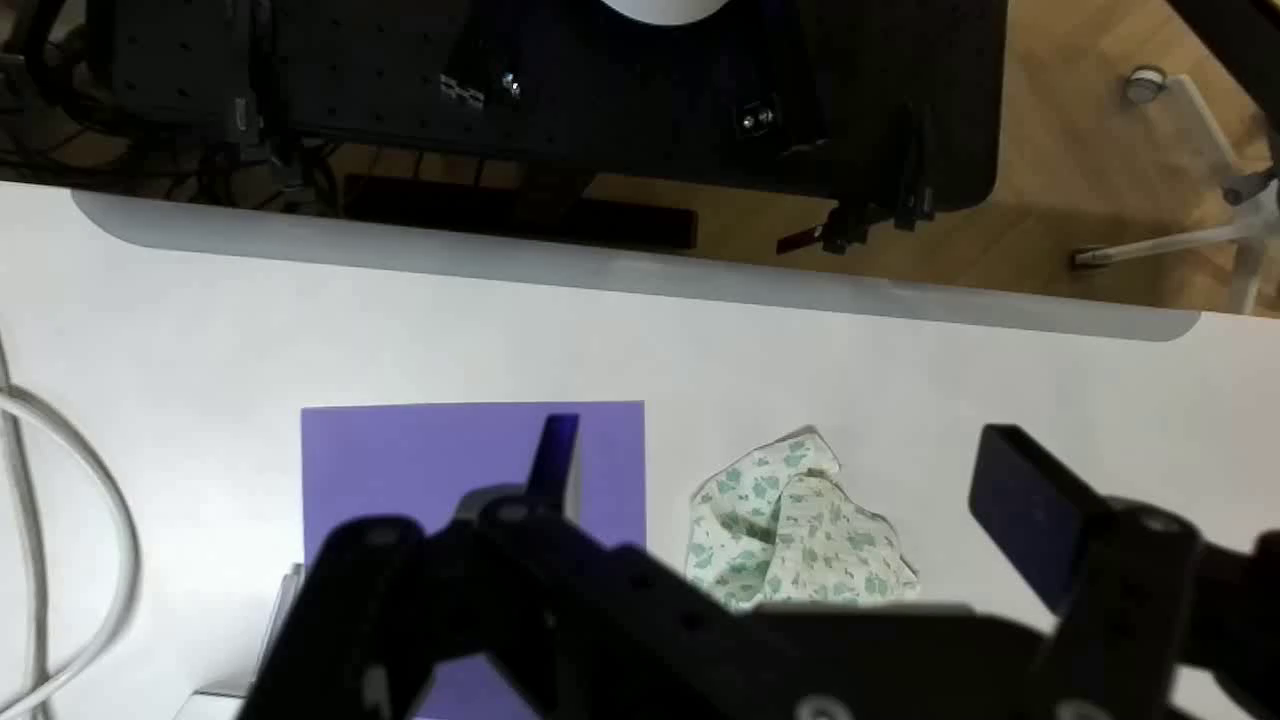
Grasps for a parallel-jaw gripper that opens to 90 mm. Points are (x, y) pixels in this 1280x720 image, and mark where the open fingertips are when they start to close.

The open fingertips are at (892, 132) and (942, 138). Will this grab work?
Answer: Yes

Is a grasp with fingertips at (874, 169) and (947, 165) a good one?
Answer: Yes

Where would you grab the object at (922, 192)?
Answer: [[888, 164], [938, 172]]

